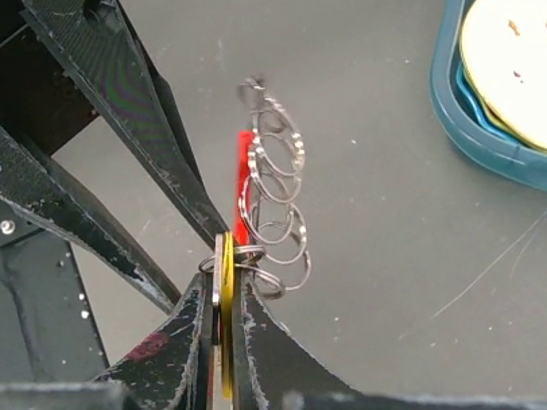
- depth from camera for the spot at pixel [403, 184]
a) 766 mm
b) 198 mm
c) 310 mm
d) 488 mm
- d
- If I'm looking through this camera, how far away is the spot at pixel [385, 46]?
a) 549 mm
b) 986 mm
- a
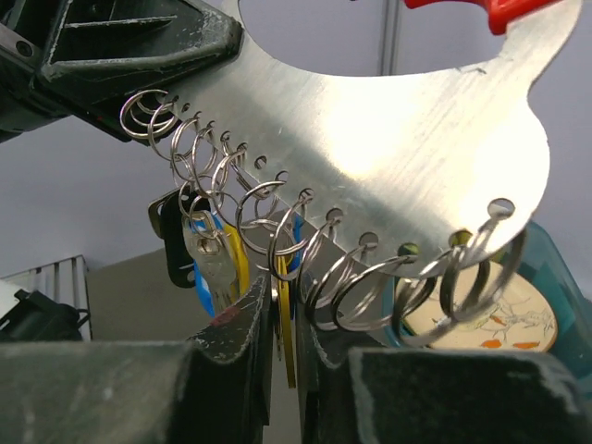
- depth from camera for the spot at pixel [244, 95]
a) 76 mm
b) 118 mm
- b
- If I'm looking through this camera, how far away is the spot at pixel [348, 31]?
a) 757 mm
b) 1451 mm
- a
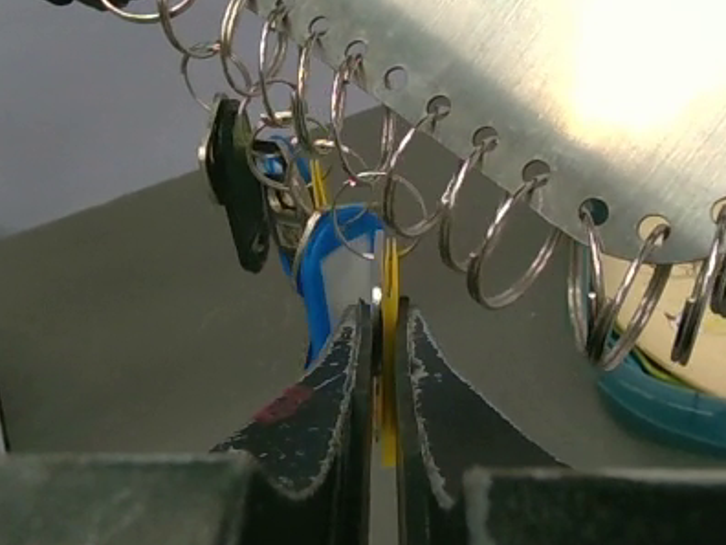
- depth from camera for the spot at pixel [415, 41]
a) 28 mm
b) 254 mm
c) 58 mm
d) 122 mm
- d
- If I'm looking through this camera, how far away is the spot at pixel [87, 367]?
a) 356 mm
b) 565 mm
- b
